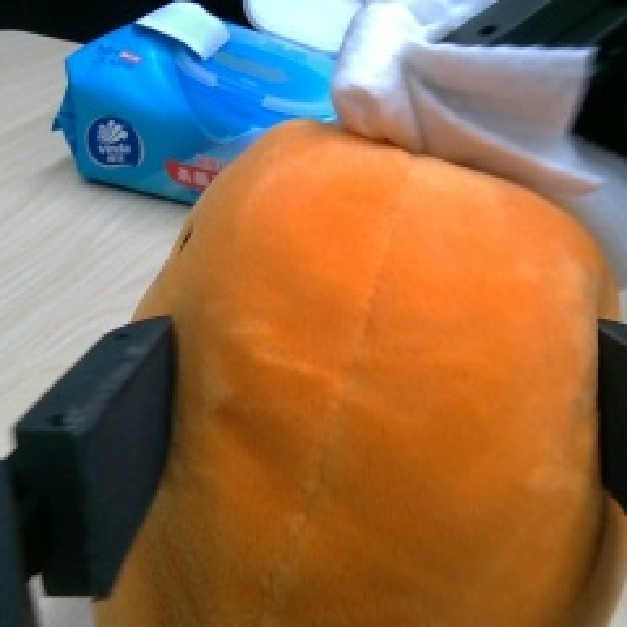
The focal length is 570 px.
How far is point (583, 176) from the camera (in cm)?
10.3
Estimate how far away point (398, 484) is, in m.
0.072
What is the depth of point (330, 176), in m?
0.083
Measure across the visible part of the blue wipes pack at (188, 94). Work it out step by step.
Actual size ~ 14.0 cm
Opposite edges: (75, 160), (283, 40)
Size in the image = sqrt((283 - 75)**2 + (160 - 40)**2) = 240 px
